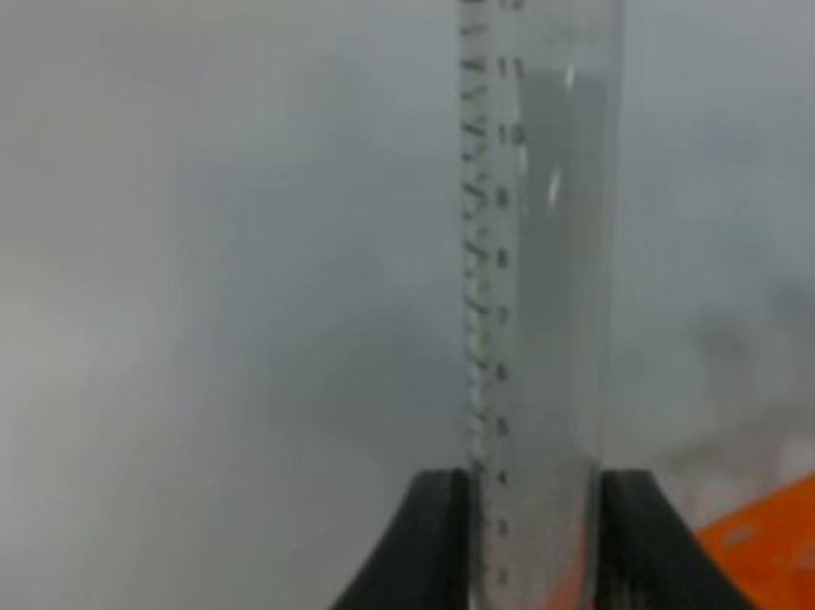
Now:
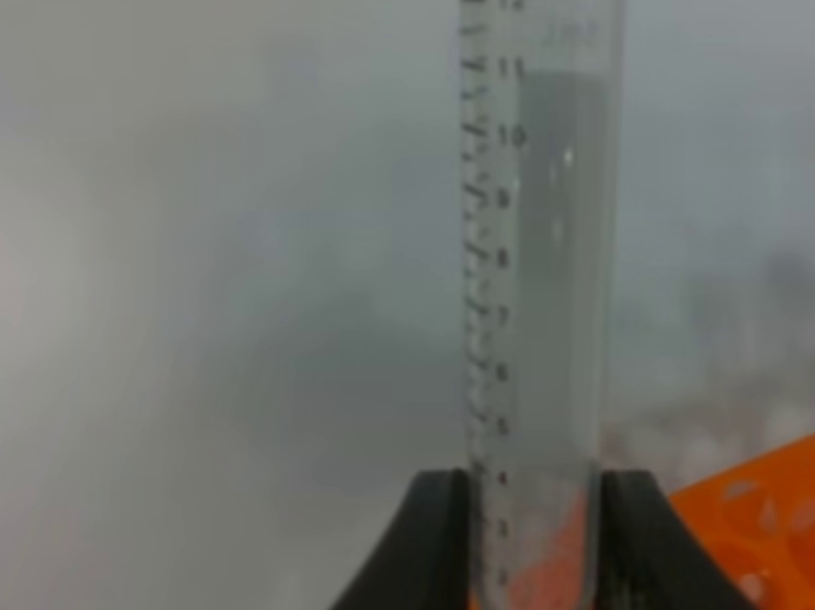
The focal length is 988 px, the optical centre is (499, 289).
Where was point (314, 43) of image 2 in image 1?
[312, 114]
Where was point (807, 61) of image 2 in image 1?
[807, 84]
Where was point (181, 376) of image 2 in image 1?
[193, 453]
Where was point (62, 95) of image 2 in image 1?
[72, 188]
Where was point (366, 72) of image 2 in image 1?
[364, 138]
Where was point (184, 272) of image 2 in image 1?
[193, 350]
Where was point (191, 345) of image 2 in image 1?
[201, 422]
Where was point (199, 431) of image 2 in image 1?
[212, 506]
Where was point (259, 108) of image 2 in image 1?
[260, 183]
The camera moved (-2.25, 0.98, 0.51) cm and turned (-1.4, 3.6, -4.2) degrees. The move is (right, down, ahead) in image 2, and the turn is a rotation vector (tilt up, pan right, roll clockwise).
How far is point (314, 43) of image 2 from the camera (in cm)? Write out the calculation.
Same point in image 1: (312, 114)
Lens distortion: small
Corrected for the turn = (312, 114) rotated by (1.4, -3.6, 4.2) degrees = (260, 71)
Disparity in x = 260 - 314 = -54 px
Pixels from centre = 260 - 499 = -239 px
Depth = (focal length * move right - pixels from centre * move ahead) / disparity = (988 * (-2.25) - (-239) * 0.51) / (-54) = (-2223 - (-121.89)) / (-54) = -2101.11 / (-54) = 38.9 cm
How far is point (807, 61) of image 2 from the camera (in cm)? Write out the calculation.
Same point in image 1: (807, 84)
Lens distortion: small
Corrected for the turn = (807, 84) rotated by (1.4, -3.6, 4.2) degrees = (756, 83)
Disparity in x = 756 - 807 = -51 px
Pixels from centre = 756 - 499 = 257 px
Depth = (focal length * move right - pixels from centre * move ahead) / disparity = (988 * (-2.25) - 257 * 0.51) / (-51) = (-2223 - 131.07) / (-51) = -2354.07 / (-51) = 46.2 cm
